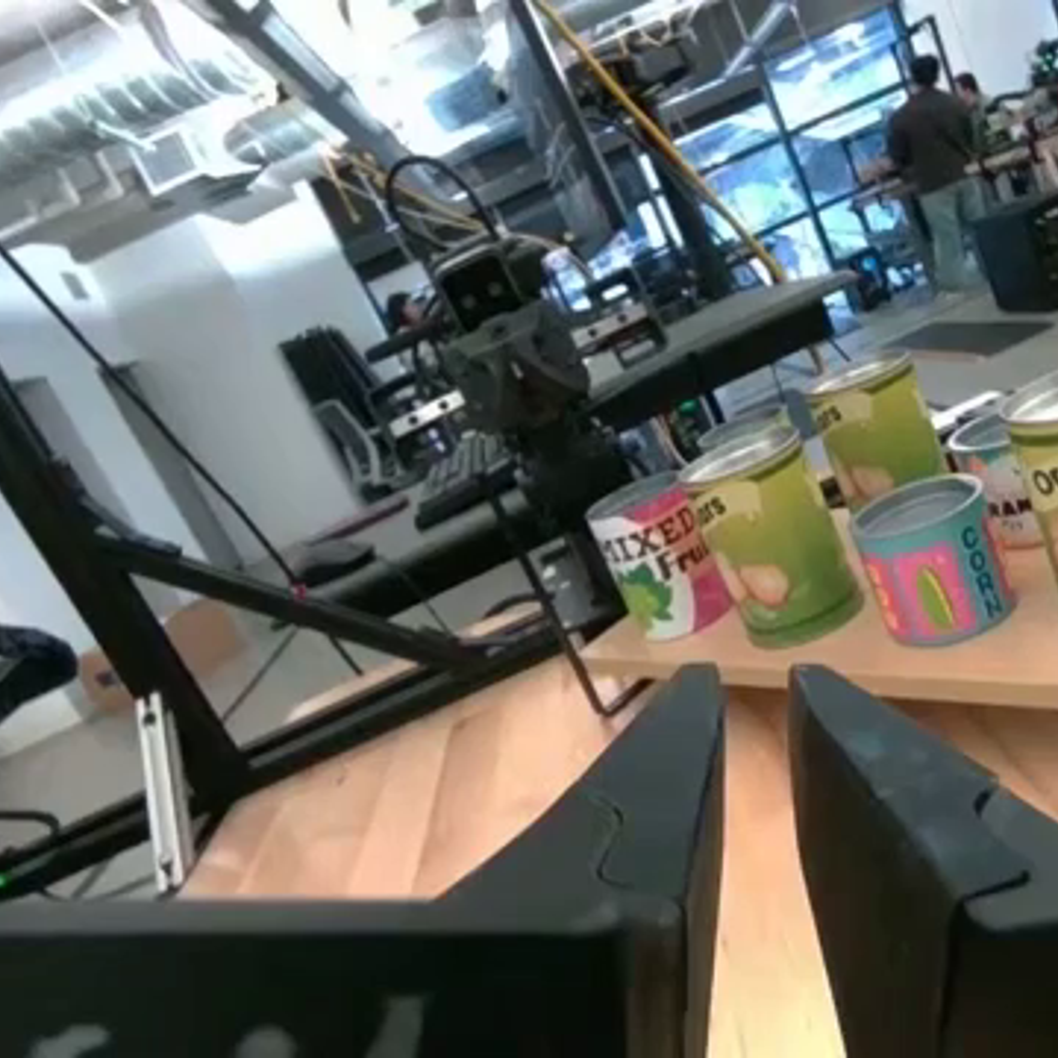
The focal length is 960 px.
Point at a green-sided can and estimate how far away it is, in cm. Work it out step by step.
Location: (868, 398)
Opposite edges: (826, 446), (926, 411)
Size in pixels = √((926 - 826)² + (446 - 411)²) = 106 px
True size ≈ 6.2 cm
Depth = focal length · true size / size in pixels = 960 · 6.2 / 106 = 56.2 cm
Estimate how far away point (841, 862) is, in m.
0.086
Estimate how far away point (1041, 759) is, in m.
0.405
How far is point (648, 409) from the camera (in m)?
1.101
